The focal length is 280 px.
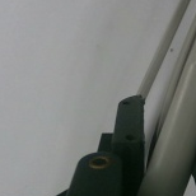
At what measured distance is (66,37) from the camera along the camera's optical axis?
0.854 ft

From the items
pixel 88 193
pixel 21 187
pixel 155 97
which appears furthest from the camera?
pixel 21 187

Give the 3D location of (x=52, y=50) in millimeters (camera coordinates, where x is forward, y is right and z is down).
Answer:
(261, -40, -44)

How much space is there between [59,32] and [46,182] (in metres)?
0.139

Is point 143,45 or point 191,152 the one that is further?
point 143,45

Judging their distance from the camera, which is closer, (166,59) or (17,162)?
(166,59)

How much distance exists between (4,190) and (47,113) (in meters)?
0.064

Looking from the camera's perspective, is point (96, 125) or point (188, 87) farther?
point (96, 125)

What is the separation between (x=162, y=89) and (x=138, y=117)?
0.331 feet

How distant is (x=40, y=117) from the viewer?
0.756ft

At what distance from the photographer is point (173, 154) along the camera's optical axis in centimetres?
7.5

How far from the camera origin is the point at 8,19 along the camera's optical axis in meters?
0.317

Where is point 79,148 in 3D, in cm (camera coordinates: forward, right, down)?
(19.9, -1.2, 3.5)

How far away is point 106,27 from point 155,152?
181mm

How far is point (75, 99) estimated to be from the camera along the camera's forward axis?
22.1 centimetres

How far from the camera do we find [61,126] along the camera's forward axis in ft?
0.707

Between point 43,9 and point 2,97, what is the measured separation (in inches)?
3.98

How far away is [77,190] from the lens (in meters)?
0.063

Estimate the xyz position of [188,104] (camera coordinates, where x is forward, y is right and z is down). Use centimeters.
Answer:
(7.4, 2.6, 0.2)

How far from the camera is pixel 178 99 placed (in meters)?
0.076

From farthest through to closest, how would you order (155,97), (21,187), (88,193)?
(21,187) > (155,97) > (88,193)

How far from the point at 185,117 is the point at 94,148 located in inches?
4.89

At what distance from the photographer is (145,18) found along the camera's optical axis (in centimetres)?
22.5
